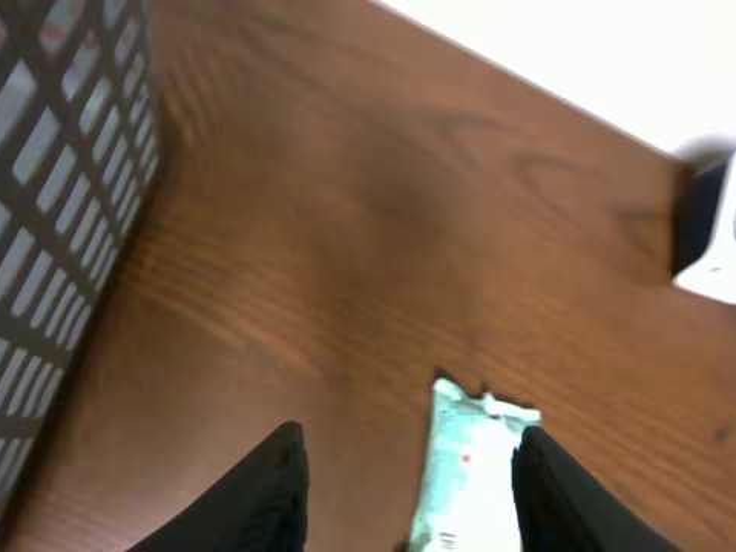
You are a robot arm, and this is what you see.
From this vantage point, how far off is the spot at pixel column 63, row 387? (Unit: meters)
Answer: The spot at pixel column 63, row 387 sits about 0.328 meters away.
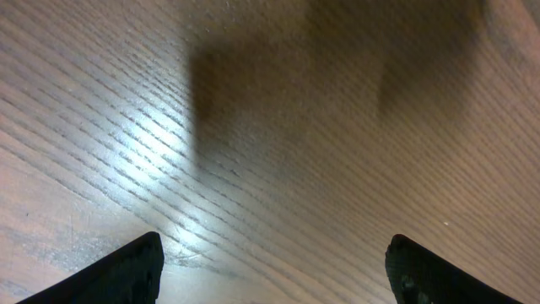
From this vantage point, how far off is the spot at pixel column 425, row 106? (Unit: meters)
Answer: The spot at pixel column 425, row 106 sits about 0.141 meters away.
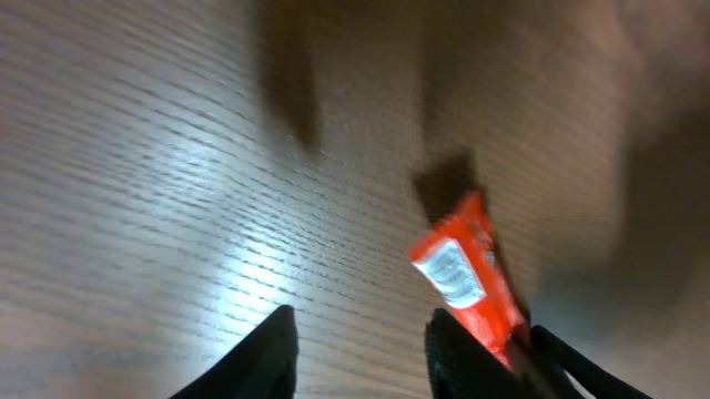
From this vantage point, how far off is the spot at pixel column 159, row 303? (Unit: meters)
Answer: The spot at pixel column 159, row 303 sits about 0.144 meters away.
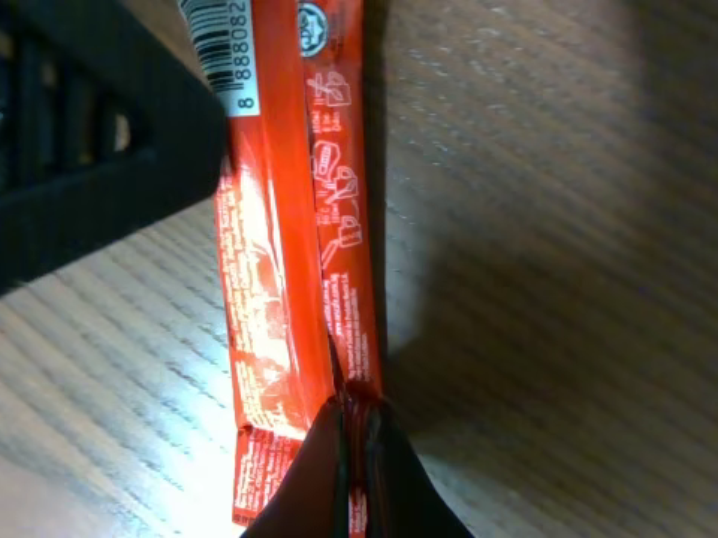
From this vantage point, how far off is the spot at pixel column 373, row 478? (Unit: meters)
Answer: The spot at pixel column 373, row 478 sits about 0.065 meters away.
